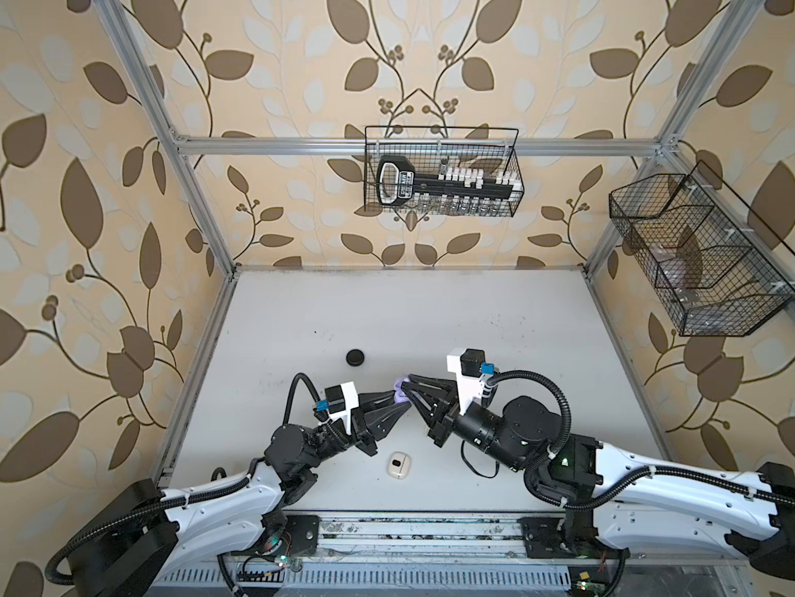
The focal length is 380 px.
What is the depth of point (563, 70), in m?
0.82
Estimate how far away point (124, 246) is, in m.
0.79
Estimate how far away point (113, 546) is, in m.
0.45
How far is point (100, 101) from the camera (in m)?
0.73
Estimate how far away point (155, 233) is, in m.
0.90
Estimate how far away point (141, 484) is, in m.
0.47
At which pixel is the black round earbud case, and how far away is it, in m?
(355, 357), 1.010 m
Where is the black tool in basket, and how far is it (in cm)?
(397, 183), 85.2 cm
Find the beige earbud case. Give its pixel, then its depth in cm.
(399, 466), 81.8 cm
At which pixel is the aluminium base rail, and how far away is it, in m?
(334, 534), 0.761 m
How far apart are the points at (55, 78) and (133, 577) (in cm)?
75.9
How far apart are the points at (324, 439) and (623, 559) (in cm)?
61.7
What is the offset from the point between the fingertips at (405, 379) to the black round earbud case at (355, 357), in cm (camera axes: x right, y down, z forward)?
-11.4, 1.8, 40.1
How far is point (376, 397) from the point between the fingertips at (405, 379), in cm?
6.4
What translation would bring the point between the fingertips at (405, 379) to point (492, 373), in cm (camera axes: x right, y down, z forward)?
11.3, -2.6, -9.6
